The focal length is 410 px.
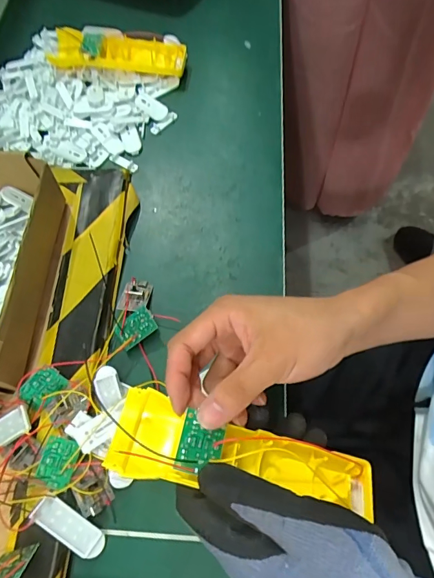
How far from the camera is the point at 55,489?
11.94 inches

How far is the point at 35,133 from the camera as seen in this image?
47.2 centimetres

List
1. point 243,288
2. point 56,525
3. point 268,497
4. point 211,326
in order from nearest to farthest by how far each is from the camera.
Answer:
point 268,497 < point 211,326 < point 56,525 < point 243,288

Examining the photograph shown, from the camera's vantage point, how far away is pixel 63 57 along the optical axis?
495mm

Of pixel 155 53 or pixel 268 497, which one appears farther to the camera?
pixel 155 53

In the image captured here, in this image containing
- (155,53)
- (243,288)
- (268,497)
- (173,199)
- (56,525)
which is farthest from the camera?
(155,53)

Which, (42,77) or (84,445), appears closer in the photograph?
(84,445)

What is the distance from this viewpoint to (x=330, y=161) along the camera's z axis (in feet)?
3.32

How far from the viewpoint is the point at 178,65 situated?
1.601 ft

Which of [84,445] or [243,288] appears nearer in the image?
[84,445]

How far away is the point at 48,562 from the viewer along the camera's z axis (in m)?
0.29

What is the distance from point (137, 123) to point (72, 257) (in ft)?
0.59

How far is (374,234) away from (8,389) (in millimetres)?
1133

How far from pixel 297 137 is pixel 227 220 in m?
0.61

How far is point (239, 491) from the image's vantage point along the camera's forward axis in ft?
0.71

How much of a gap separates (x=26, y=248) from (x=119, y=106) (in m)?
0.23

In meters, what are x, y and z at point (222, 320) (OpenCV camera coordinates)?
(0.004, 0.021, 0.270)

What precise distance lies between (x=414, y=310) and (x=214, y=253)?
18.5 centimetres

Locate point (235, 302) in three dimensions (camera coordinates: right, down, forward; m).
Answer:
(0.012, 0.009, 0.276)

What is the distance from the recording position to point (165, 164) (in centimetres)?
44.7

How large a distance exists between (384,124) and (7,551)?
3.302ft

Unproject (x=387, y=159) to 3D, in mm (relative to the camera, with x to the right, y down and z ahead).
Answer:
(434, -331, 1045)

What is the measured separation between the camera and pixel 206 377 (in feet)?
0.97
